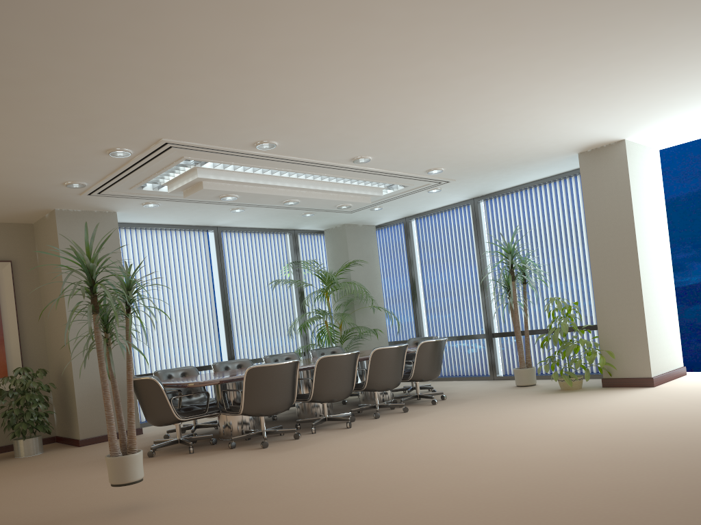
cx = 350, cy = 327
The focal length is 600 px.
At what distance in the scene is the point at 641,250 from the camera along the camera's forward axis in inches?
292

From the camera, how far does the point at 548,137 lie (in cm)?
692

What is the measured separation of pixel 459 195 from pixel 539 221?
52.0 inches

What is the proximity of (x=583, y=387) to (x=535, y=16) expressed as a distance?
5.21 meters

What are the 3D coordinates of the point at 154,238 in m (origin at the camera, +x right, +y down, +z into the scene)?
(-3.04, -1.36, 9.35)

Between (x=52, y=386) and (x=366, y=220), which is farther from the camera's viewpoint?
(x=366, y=220)

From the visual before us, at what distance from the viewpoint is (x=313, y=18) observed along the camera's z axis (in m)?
3.72

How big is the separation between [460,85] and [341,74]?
110 cm

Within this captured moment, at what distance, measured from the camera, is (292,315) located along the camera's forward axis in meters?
11.1

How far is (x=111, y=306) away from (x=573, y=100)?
180 inches

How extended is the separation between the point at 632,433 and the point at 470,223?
5.94 metres

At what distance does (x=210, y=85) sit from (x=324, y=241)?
23.7ft

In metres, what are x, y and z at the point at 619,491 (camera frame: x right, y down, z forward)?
(1.56, 0.96, 3.50)

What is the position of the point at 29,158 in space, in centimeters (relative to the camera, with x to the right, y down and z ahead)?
(-302, -158, 567)

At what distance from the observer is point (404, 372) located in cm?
853

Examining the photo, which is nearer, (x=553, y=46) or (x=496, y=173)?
(x=553, y=46)

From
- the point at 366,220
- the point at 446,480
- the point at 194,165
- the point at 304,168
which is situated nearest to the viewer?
the point at 446,480

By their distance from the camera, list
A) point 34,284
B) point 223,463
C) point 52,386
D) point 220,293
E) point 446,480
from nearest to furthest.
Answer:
point 446,480, point 223,463, point 52,386, point 34,284, point 220,293

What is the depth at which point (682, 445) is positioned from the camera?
4.40 metres

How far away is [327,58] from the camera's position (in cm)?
428

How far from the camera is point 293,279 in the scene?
11127mm

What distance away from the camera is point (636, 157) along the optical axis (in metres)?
7.54

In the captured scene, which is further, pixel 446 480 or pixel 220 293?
pixel 220 293
